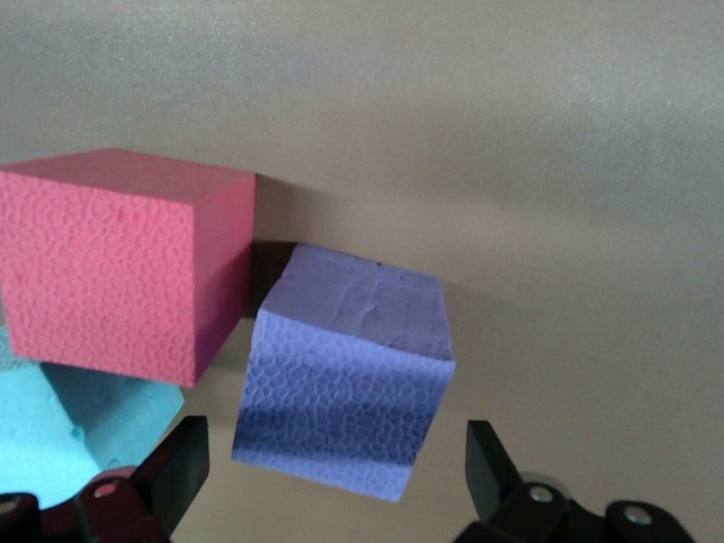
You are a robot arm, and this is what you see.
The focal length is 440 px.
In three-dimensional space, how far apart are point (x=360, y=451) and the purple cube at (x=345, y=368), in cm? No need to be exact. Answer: 3 centimetres
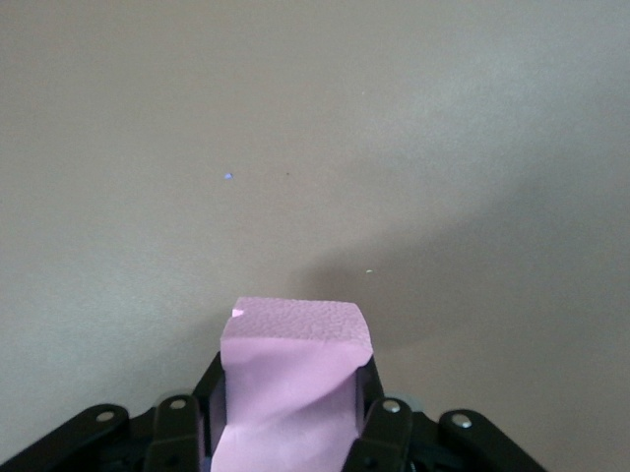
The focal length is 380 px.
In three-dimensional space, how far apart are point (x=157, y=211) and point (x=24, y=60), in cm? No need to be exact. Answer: 13 centimetres
